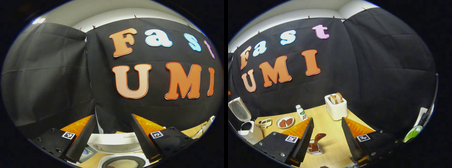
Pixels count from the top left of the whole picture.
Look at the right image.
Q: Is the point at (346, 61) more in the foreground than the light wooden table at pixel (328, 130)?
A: No.
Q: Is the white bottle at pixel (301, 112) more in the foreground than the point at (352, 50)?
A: Yes.
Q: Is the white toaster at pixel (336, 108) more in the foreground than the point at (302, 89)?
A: Yes.
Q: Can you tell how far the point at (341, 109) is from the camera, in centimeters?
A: Roughly 47.7 cm.
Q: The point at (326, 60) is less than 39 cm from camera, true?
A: No.
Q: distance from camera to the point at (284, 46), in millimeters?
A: It's roughly 518 mm from the lens.
